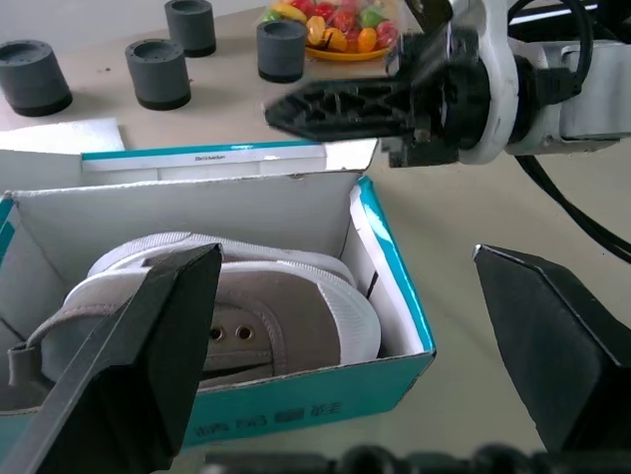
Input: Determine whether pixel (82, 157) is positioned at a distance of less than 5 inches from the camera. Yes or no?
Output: No.
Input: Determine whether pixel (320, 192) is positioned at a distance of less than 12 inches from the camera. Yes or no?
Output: Yes.
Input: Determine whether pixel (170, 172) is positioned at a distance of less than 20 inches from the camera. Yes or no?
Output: Yes.
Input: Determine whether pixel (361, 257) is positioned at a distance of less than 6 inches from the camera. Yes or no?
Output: No.
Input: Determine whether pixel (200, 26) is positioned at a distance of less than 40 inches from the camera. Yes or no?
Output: Yes.
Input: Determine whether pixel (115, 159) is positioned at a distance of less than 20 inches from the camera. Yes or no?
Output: Yes.
